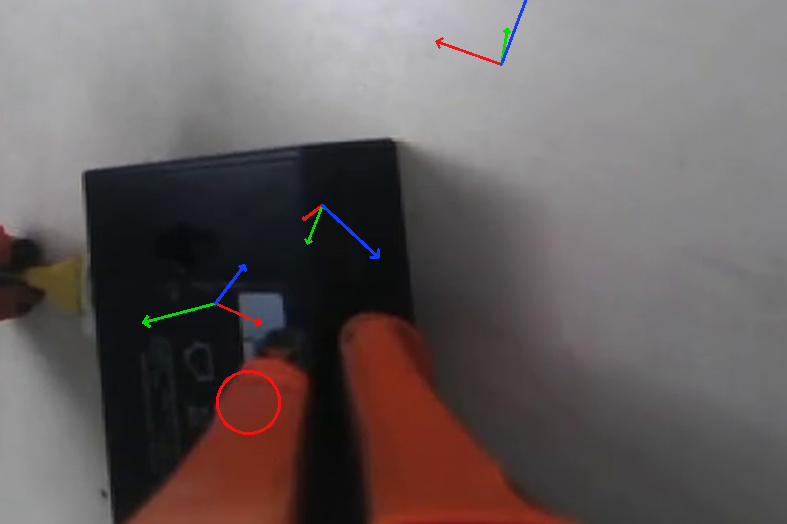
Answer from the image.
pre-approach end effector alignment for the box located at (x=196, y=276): 2 cm to the left; 1 cm up
